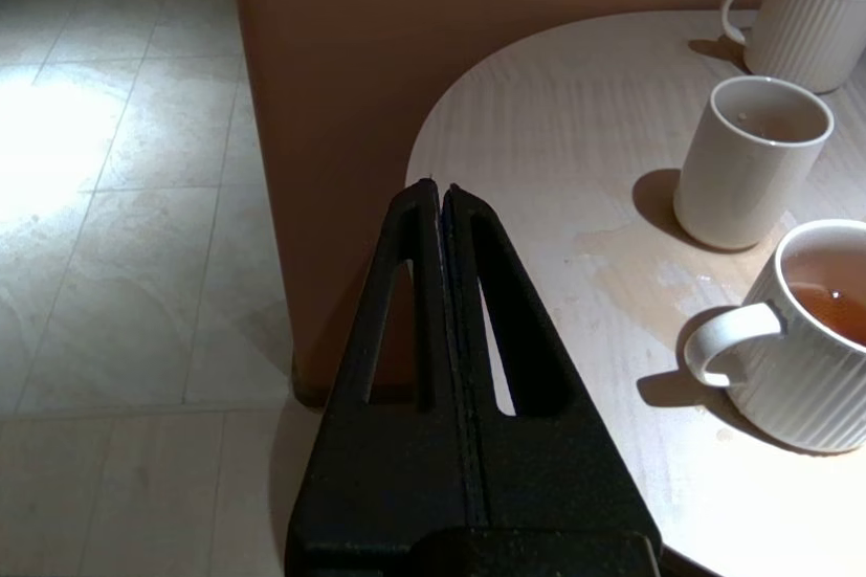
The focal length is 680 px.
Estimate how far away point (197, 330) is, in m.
1.32
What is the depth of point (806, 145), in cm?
38.7
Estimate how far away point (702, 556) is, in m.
0.31
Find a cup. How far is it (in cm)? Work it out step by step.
Location: (744, 164)
Endpoints: (705, 245), (787, 81)
Apparent span = √((787 - 705)² + (245 - 81)²) = 183 px
True span ≈ 11.8 cm
Distance = focal length × true span / apparent span = 680 × 11.8 / 183 = 43.8 cm
